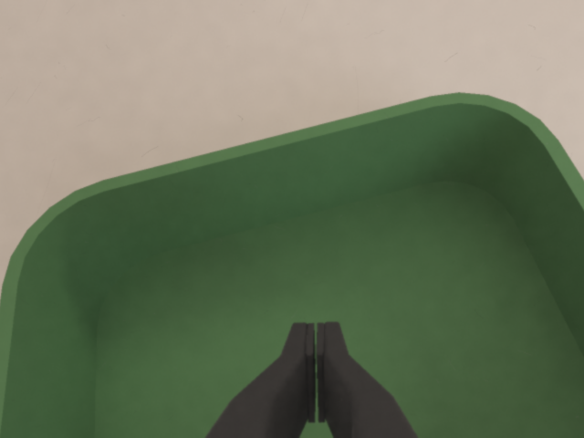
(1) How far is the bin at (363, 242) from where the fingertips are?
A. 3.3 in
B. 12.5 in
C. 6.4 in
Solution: A
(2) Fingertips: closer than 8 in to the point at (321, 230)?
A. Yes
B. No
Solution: A
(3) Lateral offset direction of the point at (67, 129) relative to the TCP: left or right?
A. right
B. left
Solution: B
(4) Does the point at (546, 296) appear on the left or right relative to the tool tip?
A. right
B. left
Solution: A
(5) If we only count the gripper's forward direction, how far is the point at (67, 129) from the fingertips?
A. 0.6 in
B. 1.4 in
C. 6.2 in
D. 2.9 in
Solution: C
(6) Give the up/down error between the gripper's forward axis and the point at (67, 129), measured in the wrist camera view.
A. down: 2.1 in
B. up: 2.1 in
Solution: B
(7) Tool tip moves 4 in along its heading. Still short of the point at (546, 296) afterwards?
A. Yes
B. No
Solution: B
